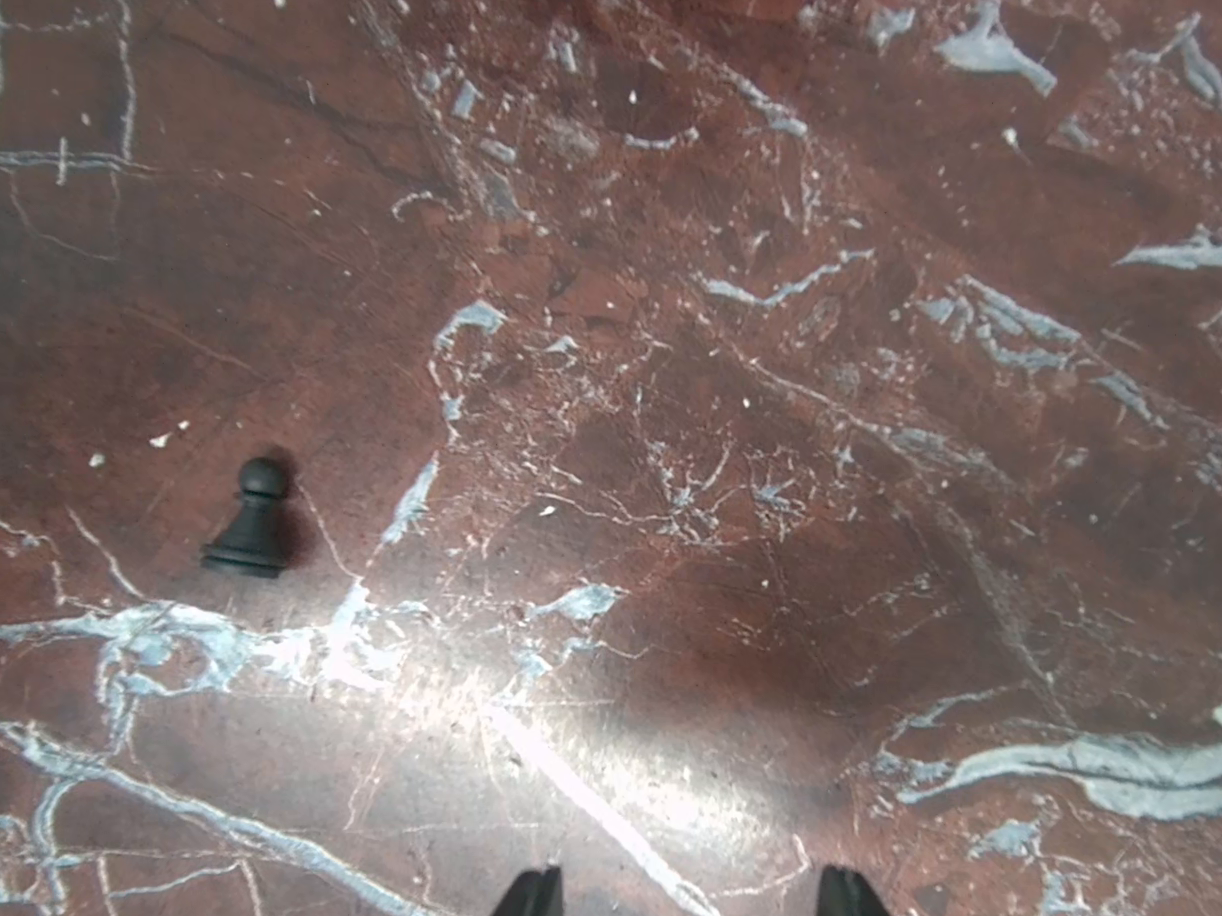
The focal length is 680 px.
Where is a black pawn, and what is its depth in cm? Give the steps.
Position in the image: (249, 517)
Edge pixels: (241, 572), (272, 454)
Span in the image = √((272 - 241)² + (572 - 454)²) = 122 px
Physical span ≈ 2.5 cm
Distance from the camera = focal length × physical span / span in the image = 680 × 2.5 / 122 = 13.9 cm
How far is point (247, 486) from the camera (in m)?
0.146
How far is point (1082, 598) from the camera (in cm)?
15.4
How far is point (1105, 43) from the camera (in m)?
0.144
